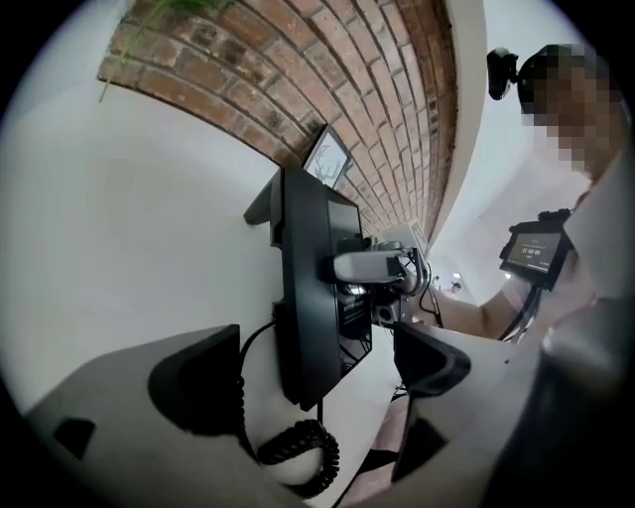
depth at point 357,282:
11.7 centimetres
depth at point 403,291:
16.8 centimetres
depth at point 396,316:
15.9 centimetres
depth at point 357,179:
55.8 centimetres
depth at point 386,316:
17.0 centimetres
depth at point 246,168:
26.6 centimetres
